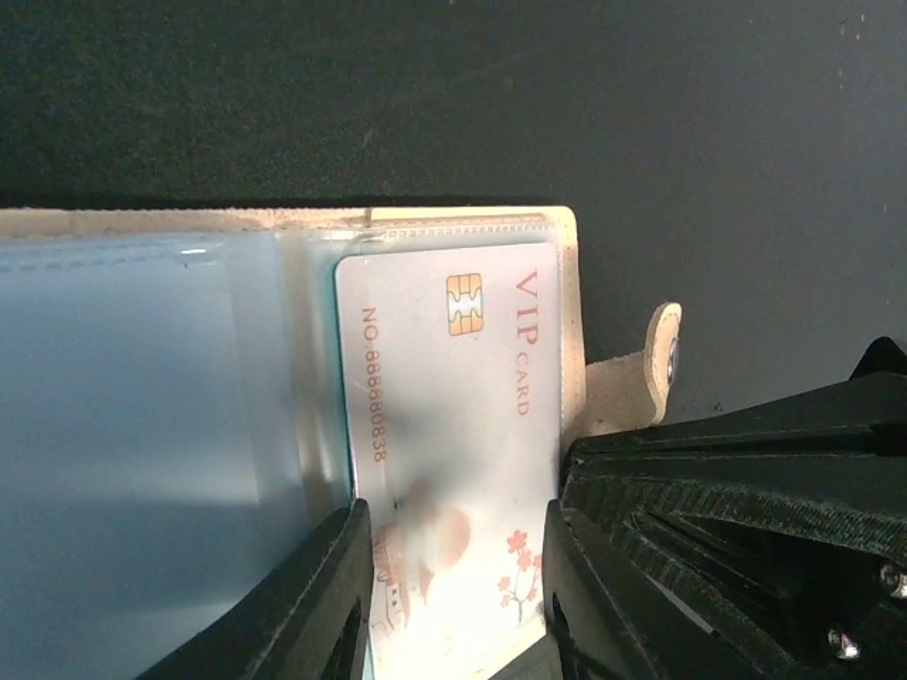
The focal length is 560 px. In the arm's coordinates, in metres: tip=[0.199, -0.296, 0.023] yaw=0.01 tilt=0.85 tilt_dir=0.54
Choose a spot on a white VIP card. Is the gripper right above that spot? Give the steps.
White VIP card: pixel (454, 411)
Where the gripper would land: (417, 519)
Error right in the picture ≈ 0.008 m
Error up in the picture ≈ 0.019 m
Picture right, in the arm's axes = (cos(yaw), sin(yaw)) = (cos(0.01), sin(0.01)) = (1.000, 0.010)
Picture up, in the arm's axes = (-sin(yaw), cos(yaw)) = (-0.010, 1.000)
Move = error right * picture right + error up * picture up = 0.008 * (1.000, 0.010) + 0.019 * (-0.010, 1.000) = (0.008, 0.019) m
New position = tip + move = (0.199, -0.296) + (0.008, 0.019) = (0.207, -0.277) m
Length of the move = sqrt(0.008^2 + 0.019^2) = 0.021 m
Lined up (within 0.02 m)? 0.021 >= 0.02, so no
